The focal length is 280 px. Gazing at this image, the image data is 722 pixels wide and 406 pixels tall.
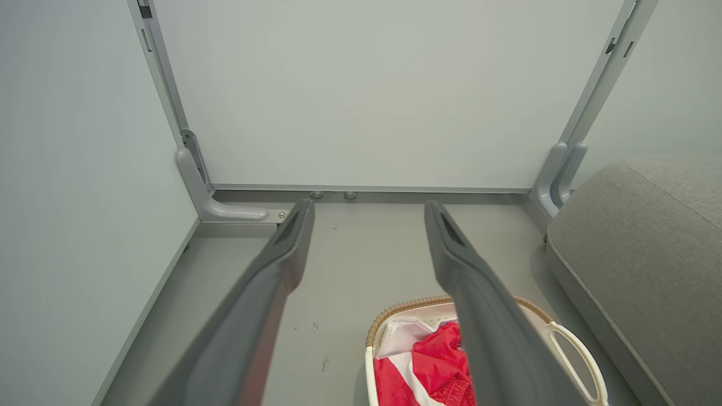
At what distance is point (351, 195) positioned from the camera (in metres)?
0.899

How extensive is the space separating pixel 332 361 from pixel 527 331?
53.7cm

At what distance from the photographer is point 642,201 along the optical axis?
43.7 cm

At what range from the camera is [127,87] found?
16.90 inches

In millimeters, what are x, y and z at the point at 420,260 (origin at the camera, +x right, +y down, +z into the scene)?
(157, 121, 727)

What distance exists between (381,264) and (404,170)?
0.281 metres

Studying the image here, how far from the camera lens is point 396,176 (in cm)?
80.9

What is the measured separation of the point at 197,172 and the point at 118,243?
0.250 meters

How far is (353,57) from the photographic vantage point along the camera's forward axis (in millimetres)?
605

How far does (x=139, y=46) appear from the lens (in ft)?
1.482

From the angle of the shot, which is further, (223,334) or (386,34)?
(386,34)

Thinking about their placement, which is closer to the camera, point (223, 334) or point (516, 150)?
point (223, 334)

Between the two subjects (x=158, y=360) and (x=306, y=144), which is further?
(x=306, y=144)

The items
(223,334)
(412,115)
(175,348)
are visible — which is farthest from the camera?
(412,115)

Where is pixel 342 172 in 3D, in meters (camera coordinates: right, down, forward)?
(-0.054, -0.121, 0.788)

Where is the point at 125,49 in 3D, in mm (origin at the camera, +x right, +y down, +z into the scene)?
(-381, -267, 420)

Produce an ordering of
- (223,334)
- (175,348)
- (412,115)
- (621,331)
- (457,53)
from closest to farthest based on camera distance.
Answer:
(223,334) < (621,331) < (175,348) < (457,53) < (412,115)

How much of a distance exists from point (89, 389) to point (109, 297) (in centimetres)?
12.7

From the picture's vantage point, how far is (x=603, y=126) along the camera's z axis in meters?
0.738

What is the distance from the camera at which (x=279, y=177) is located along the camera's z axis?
789 millimetres

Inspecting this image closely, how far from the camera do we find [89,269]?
0.365 meters

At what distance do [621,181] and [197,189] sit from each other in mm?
872

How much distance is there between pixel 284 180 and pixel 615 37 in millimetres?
897
